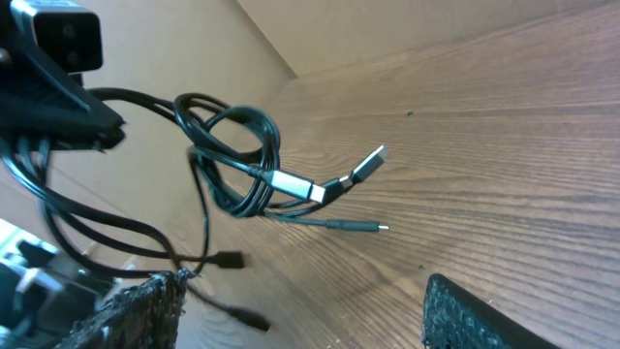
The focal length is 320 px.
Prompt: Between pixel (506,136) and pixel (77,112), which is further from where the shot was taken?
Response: pixel (506,136)

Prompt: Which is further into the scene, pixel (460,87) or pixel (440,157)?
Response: pixel (460,87)

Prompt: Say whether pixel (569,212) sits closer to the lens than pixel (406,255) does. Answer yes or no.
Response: Yes.

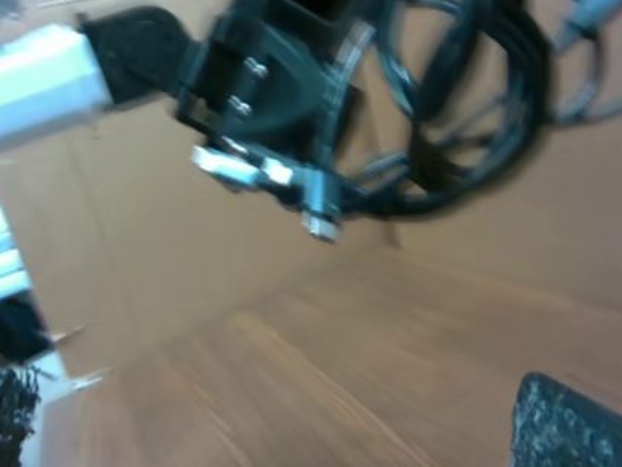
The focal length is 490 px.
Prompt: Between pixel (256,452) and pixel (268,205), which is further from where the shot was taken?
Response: pixel (268,205)

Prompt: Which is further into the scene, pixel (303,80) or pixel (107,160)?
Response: pixel (107,160)

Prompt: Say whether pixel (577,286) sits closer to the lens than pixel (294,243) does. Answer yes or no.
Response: Yes.

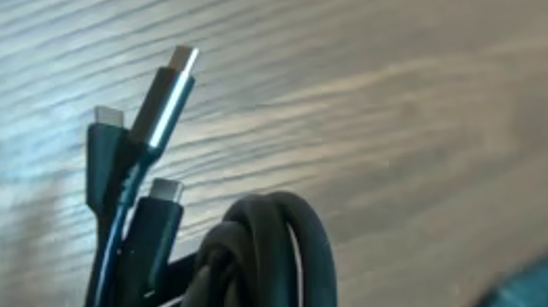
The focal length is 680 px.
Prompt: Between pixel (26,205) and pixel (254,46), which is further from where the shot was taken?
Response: pixel (254,46)

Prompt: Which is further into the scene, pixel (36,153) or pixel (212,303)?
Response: pixel (36,153)

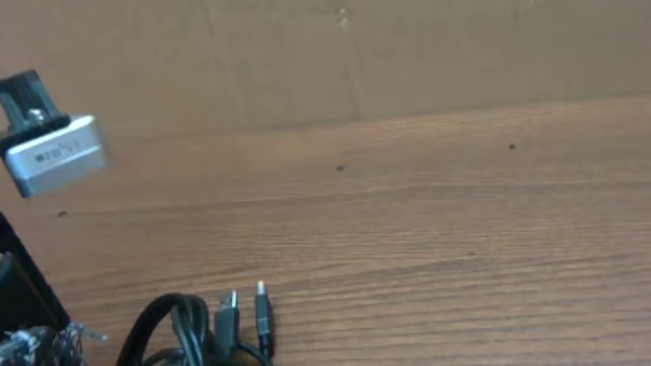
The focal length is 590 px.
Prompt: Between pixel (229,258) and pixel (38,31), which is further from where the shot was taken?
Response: pixel (38,31)

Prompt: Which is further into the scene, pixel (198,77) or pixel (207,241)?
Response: pixel (198,77)

